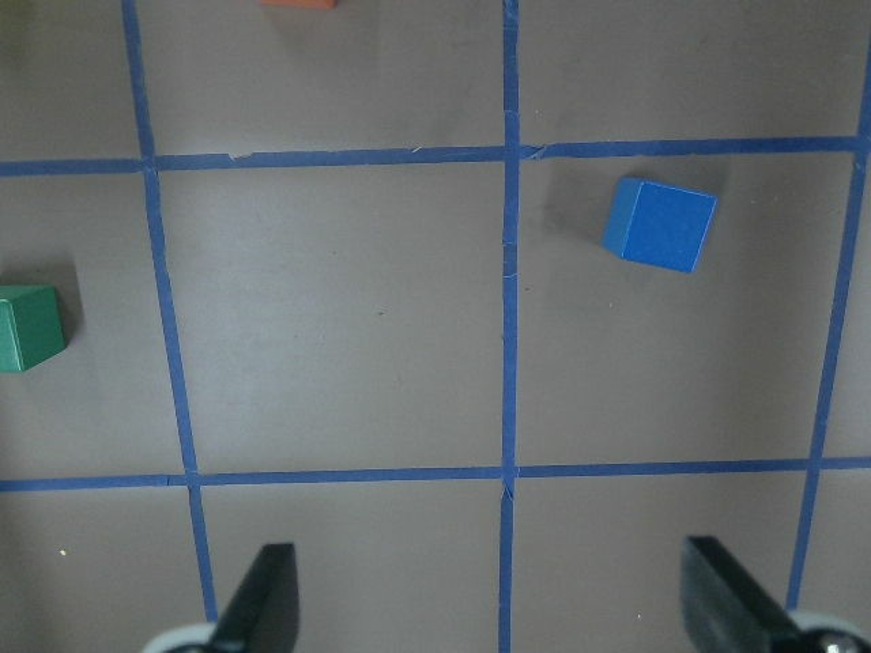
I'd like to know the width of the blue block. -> Roughly 2.5 in
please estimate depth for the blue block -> Roughly 15.3 in
